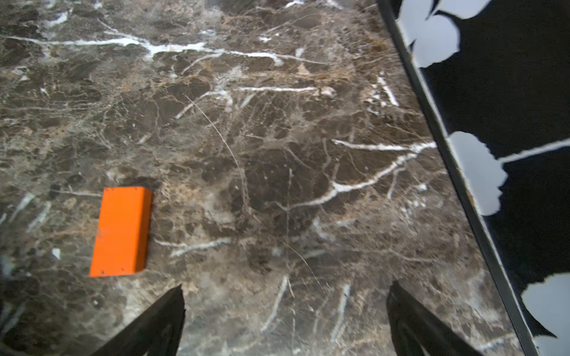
Q: Need depth of the point at (72,90) from the camera.
A: Depth: 18.0 centimeters.
Q: For this image, is the point at (199,183) less than 42 centimeters away from the camera?
A: Yep
Q: Need depth of the point at (230,79) from the camera.
A: About 20.7 centimeters.
Q: When you look at this photo, can you tell me which of the two, the point at (99,244) or the point at (446,16), is positioned farther away from the camera that took it?
A: The farther one is the point at (446,16).
